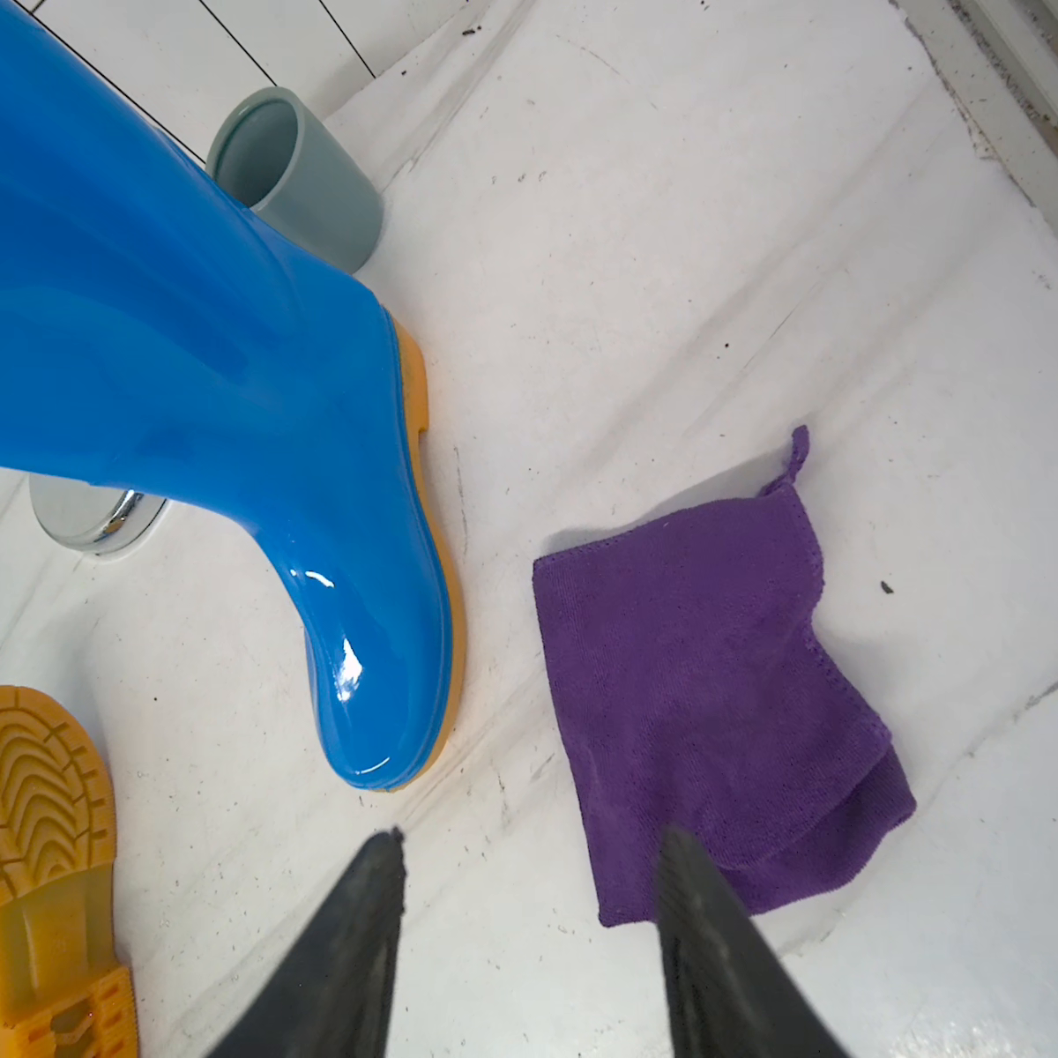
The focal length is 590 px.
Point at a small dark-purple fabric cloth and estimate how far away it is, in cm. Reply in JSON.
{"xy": [723, 736], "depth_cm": 22.6}
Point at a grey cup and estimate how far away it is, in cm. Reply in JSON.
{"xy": [317, 196], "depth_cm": 33.0}
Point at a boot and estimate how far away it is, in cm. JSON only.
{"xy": [12, 982], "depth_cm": 31.0}
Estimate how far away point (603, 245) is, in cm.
31.5
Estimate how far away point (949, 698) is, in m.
0.222
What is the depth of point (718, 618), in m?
0.222
